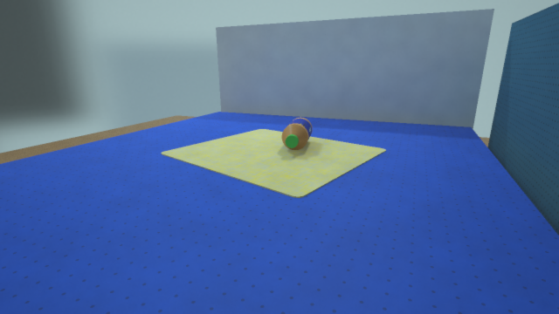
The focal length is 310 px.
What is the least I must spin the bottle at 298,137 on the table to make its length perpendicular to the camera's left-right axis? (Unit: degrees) approx. 12°
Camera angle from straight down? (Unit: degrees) approx. 73°
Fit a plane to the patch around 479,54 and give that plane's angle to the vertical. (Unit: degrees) approx. 0°
